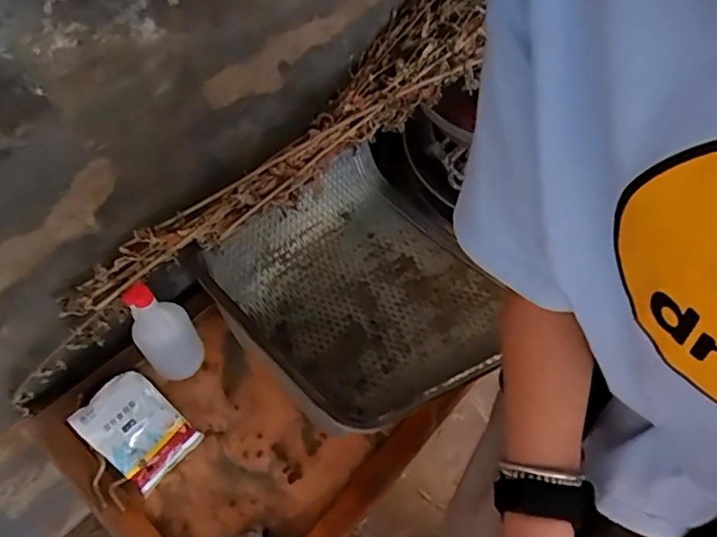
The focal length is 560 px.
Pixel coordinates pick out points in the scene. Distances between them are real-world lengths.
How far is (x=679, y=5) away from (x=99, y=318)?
82.6cm

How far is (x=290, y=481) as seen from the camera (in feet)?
2.736

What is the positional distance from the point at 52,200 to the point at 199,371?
362 millimetres

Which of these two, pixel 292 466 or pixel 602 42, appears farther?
pixel 292 466

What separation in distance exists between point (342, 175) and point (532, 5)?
0.901 meters

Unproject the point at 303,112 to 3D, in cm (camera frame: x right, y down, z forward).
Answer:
(-10.6, -30.0, 106.3)

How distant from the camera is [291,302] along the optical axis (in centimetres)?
101.7

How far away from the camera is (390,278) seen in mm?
1064

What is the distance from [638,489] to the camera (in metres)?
0.427

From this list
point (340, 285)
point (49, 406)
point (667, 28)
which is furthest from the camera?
point (340, 285)

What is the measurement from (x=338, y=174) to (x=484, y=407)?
27.43 inches

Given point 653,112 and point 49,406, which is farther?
point 49,406

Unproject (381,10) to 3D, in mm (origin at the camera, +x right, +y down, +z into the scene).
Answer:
(43, -498, 1073)

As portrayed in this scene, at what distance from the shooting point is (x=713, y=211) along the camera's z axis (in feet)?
0.748

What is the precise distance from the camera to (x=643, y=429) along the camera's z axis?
425mm

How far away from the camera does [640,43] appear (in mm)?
225

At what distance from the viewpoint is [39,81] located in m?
0.666

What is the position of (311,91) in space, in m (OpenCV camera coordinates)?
(-0.089, -0.336, 1.049)

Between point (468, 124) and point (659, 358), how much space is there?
869 millimetres

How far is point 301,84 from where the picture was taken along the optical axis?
1.015m

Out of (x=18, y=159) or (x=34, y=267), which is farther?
(x=34, y=267)

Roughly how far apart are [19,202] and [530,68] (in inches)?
26.89

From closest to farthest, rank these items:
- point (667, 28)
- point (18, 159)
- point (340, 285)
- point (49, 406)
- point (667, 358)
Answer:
point (667, 28) < point (667, 358) < point (18, 159) < point (49, 406) < point (340, 285)
